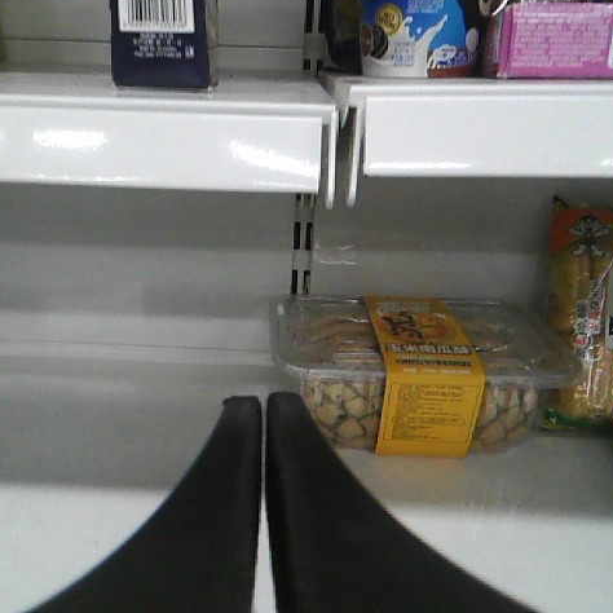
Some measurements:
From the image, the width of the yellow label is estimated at 7.3 centimeters.
